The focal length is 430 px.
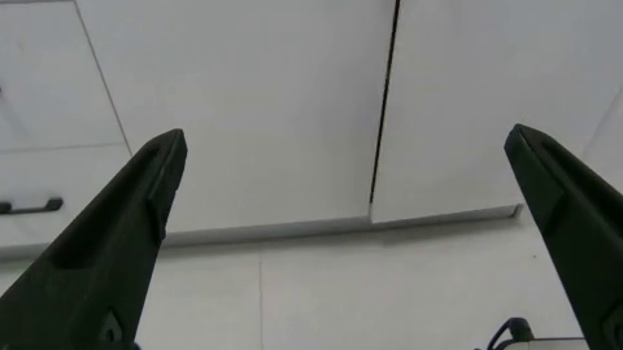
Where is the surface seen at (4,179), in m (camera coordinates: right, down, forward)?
(-0.485, 0.007, 0.677)

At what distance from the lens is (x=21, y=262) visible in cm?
86.3

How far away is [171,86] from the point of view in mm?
583

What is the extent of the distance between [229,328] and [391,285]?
0.313 metres

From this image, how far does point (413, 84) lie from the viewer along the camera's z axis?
0.597 m

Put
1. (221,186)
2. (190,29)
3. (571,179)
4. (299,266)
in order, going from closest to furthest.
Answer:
(571,179) < (190,29) < (221,186) < (299,266)

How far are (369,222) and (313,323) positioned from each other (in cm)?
24.8

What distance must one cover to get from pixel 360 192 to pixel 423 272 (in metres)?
0.239

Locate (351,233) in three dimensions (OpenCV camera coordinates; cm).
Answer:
(8.6, 12.7, 91.1)

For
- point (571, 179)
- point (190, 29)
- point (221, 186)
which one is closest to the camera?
point (571, 179)

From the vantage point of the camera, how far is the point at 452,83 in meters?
0.596

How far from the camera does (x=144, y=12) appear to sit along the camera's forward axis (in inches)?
20.32

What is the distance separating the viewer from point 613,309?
8.6cm

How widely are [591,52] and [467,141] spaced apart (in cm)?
21.0

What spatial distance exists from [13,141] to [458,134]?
670 mm

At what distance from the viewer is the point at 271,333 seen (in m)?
0.755

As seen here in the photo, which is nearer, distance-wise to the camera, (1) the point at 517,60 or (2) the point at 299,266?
(1) the point at 517,60

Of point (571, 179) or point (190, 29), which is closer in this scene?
point (571, 179)

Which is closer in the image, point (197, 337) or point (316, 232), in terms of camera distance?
point (197, 337)

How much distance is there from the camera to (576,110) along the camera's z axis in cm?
66.0

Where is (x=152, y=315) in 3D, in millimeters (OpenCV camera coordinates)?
(-289, 257, 781)

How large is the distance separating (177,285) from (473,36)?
2.208 ft

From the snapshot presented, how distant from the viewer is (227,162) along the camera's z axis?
678 mm
